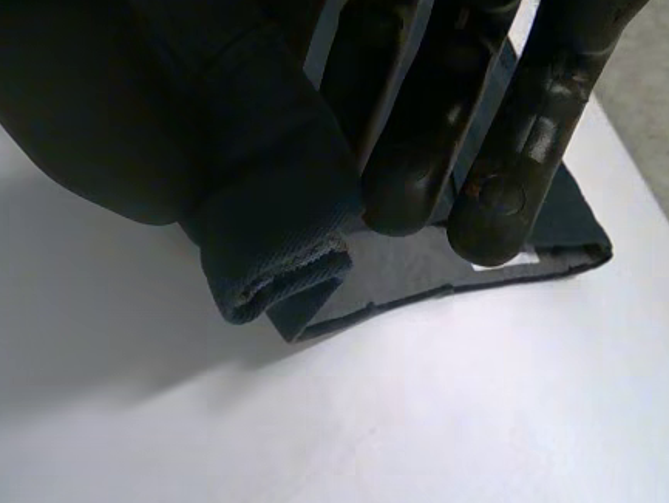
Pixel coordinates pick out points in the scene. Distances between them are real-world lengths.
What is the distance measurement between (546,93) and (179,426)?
0.414 ft

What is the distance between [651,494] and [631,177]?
351 mm

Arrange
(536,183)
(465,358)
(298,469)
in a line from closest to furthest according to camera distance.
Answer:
(536,183) → (298,469) → (465,358)

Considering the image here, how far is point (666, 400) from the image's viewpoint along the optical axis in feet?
1.40

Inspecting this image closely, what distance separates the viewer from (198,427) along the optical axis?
0.566 feet

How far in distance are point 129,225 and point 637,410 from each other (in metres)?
0.34

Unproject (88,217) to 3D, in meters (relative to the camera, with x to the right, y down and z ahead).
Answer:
(-0.072, -0.010, 0.175)

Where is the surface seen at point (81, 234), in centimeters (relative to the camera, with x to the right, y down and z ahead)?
(-7.3, -0.5, 17.2)

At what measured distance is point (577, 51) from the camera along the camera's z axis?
113 millimetres

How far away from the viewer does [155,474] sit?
0.520 ft

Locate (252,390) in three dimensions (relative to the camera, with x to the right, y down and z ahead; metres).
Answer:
(-0.026, 0.044, 0.191)

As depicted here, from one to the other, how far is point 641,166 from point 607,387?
1.160 feet

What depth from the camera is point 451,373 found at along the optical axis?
0.27 m

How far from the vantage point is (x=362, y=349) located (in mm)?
233

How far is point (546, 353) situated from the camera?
13.00 inches

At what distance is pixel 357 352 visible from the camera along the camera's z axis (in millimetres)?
231

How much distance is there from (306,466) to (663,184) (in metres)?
0.57

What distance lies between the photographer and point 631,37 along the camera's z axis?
61.6 centimetres

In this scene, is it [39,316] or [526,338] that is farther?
[526,338]

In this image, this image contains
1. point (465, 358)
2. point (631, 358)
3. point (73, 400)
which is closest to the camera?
point (73, 400)

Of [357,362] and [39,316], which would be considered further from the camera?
[357,362]

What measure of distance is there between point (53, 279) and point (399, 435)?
0.13m
